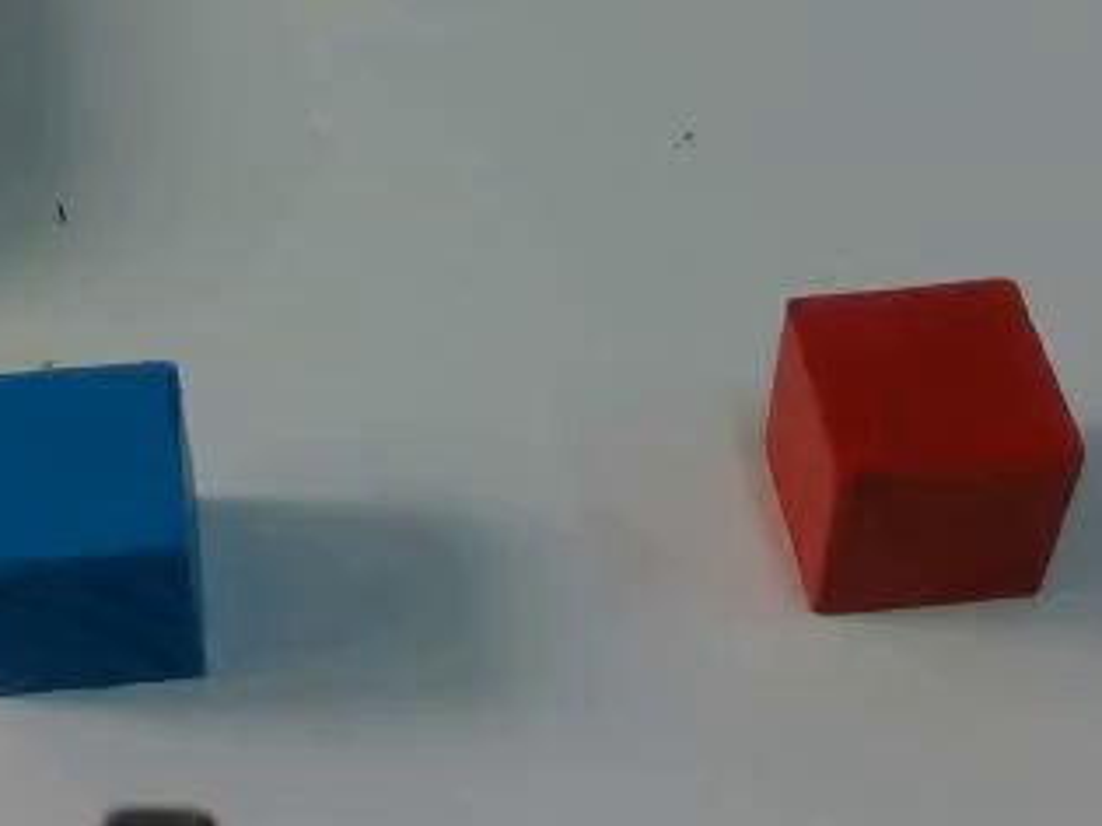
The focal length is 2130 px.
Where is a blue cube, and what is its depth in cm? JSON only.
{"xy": [71, 526], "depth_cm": 43.5}
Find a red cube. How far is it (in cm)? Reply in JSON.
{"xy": [918, 439], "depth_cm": 43.2}
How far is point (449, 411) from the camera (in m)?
0.513
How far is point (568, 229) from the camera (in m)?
0.550
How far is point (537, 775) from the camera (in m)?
0.447
